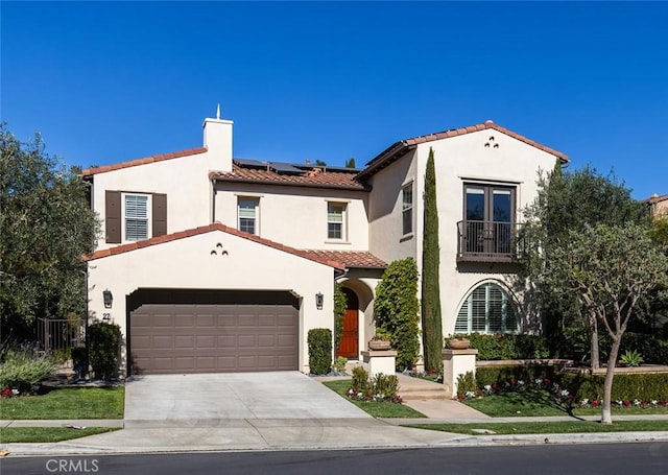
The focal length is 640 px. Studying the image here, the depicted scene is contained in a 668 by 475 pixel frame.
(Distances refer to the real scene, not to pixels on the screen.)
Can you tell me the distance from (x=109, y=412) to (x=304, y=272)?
7.40m

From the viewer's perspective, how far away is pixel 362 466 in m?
8.89

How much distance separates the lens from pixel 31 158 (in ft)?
41.8

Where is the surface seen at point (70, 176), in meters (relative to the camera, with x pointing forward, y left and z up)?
(13.60, 5.64, 1.29)

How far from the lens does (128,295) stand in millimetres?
16828

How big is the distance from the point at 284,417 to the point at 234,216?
1041cm

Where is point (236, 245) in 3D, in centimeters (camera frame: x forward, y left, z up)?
(1759, 270, -23)

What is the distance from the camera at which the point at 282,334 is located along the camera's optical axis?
18.3 meters

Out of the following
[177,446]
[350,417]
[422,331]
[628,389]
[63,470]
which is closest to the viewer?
[63,470]

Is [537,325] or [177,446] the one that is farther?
[537,325]

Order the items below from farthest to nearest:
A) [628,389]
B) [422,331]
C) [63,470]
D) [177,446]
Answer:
[422,331]
[628,389]
[177,446]
[63,470]

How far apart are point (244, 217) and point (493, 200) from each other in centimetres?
838

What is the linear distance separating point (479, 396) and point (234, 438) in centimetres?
717

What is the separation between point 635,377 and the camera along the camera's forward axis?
596 inches

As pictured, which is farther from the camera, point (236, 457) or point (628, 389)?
point (628, 389)

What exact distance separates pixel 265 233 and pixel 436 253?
20.4ft

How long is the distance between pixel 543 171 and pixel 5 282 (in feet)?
51.6

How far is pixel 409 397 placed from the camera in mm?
15047

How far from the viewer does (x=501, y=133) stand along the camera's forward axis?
2034cm

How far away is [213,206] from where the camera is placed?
21328 mm

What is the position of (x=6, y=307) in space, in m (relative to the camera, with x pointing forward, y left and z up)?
(13.34, 6.86, -1.47)

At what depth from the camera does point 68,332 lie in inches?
812
